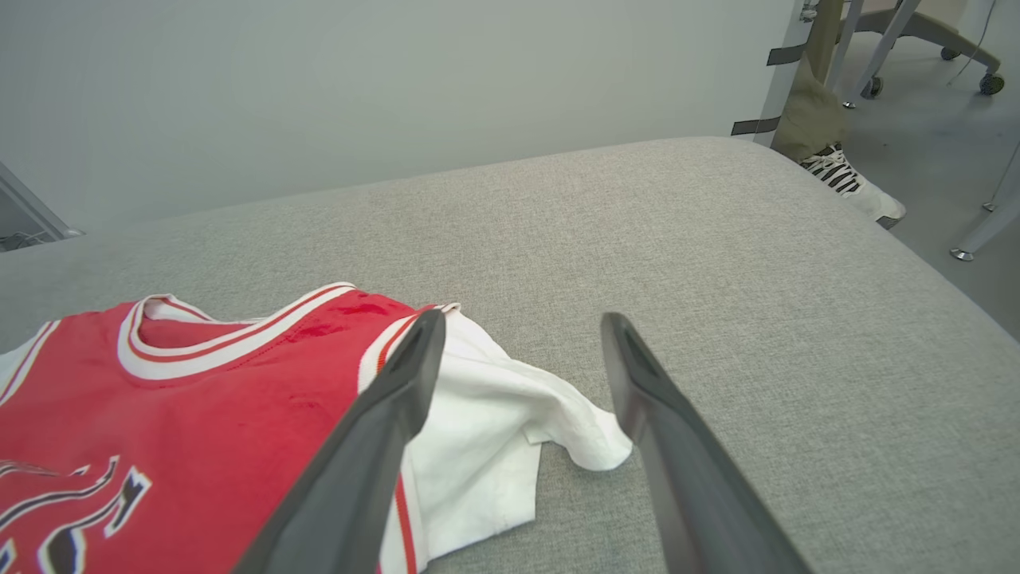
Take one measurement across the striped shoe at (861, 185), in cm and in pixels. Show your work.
Physical span ≈ 18.4 cm
Opposite edges: (818, 152), (901, 217)
Span in the image = √((901 - 818)² + (217 - 152)²) = 105 px
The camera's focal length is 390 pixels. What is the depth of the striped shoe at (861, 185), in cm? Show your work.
Distance from the camera = focal length · physical span / span in the image = 390 · 18.4 / 105 = 68.3 cm
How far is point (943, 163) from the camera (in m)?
1.008
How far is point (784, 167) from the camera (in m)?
0.361
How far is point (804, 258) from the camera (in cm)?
26.0
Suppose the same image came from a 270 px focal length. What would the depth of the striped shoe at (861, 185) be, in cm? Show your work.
Distance from the camera = focal length · physical span / span in the image = 270 · 18.4 / 105 = 47.3 cm
